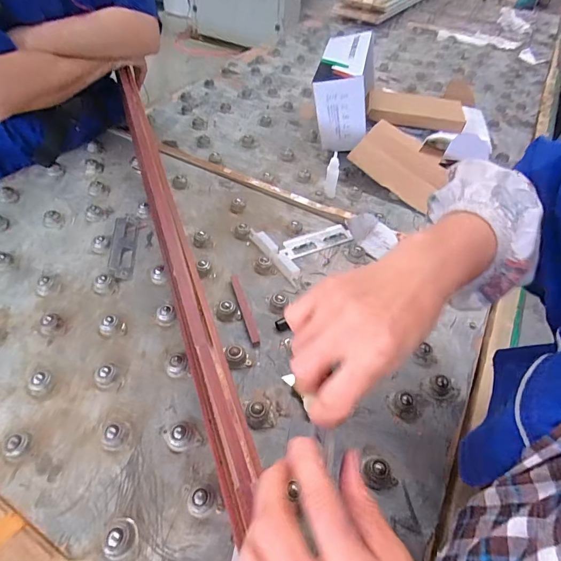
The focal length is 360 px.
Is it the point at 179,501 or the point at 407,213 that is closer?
the point at 179,501

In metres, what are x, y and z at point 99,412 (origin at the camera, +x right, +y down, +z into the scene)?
(-0.208, 0.152, 0.409)

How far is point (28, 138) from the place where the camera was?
2.203ft

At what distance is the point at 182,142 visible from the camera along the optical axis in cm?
80.2

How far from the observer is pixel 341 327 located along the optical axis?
211 millimetres

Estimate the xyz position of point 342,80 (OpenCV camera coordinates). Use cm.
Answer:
(11.6, -37.2, 66.2)

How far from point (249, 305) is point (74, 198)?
1.388 ft

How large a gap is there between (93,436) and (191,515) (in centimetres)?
13.9

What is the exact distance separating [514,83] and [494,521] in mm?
1307

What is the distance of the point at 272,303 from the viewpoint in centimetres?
50.6

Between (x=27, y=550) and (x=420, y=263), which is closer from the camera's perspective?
(x=420, y=263)

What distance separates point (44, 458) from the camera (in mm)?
378

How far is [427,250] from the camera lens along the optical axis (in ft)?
0.80

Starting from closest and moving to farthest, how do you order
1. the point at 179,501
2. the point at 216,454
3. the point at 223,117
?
the point at 216,454 < the point at 179,501 < the point at 223,117

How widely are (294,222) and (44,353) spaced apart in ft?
1.34

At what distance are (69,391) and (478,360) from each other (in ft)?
1.72

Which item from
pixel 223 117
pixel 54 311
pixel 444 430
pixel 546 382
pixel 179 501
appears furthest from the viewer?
pixel 223 117

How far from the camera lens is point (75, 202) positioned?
2.174 feet

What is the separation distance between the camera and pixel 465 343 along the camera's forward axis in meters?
0.50

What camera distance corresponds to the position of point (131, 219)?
2.027 feet

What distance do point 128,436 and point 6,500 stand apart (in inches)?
4.82

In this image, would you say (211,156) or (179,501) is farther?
(211,156)

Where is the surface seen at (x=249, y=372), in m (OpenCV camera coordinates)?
(-0.039, 0.116, 0.449)
